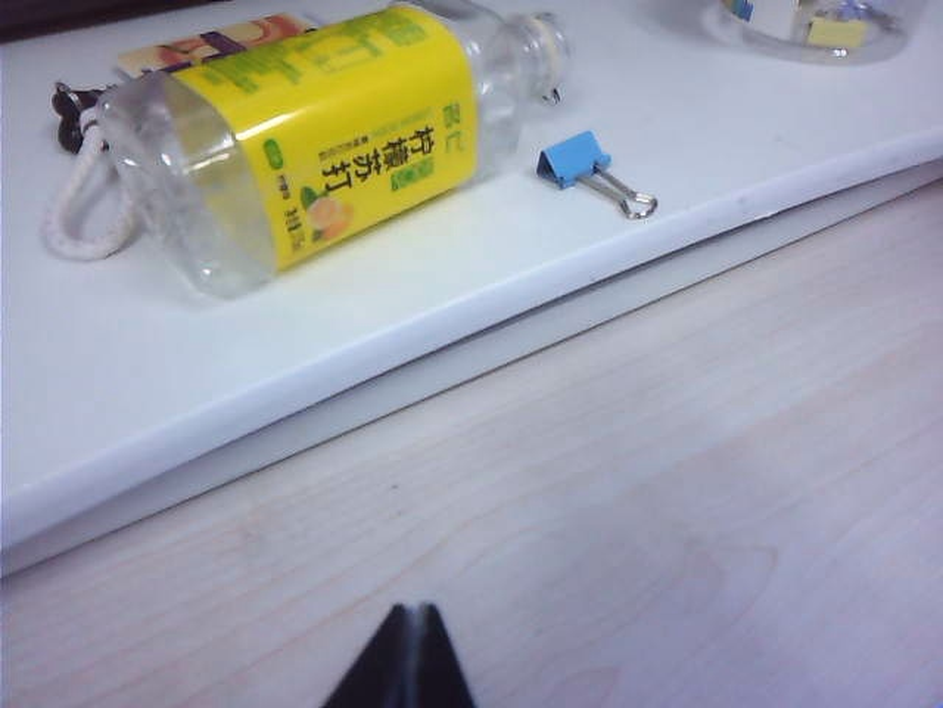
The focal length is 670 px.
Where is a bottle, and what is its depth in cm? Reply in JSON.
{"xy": [267, 154], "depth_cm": 18.9}
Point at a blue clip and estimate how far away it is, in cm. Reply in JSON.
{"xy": [575, 161], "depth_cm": 25.8}
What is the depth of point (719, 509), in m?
0.226
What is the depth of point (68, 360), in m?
0.196
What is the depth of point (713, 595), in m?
0.205
